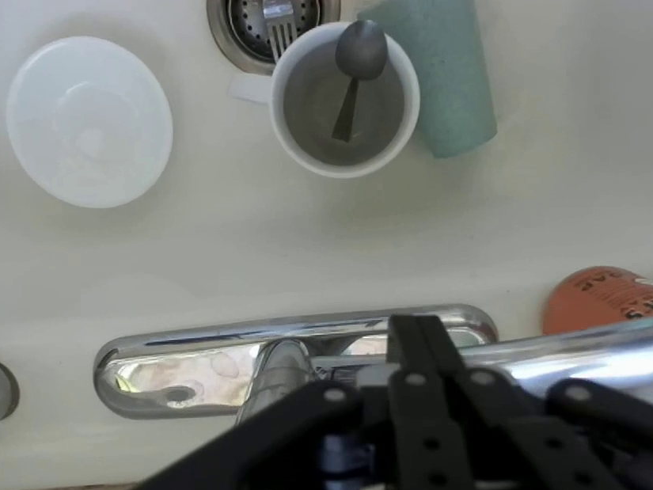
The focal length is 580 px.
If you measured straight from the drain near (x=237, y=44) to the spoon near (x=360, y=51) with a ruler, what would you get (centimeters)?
Around 17.6 cm, point to point.
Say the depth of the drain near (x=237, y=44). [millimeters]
511 mm, roughly.
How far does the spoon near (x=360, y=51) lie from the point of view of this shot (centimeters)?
The depth is 37.8 cm.
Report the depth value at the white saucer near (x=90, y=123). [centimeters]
Close to 49.9 cm.
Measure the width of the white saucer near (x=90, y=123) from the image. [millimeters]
137 mm or so.
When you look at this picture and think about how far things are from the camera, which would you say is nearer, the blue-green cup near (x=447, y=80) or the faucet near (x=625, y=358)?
It's the faucet.
